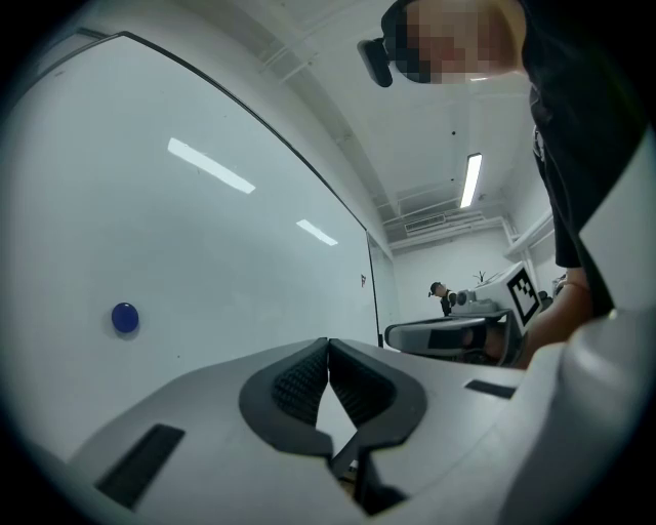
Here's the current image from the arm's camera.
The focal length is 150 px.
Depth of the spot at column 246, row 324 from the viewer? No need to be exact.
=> 21cm.
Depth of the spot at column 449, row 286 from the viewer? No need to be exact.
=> 308cm.
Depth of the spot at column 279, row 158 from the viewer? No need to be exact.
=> 35cm.
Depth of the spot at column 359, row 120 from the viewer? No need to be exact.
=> 160cm.
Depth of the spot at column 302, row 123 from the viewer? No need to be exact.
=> 131cm.
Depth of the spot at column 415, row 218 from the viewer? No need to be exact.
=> 340cm.
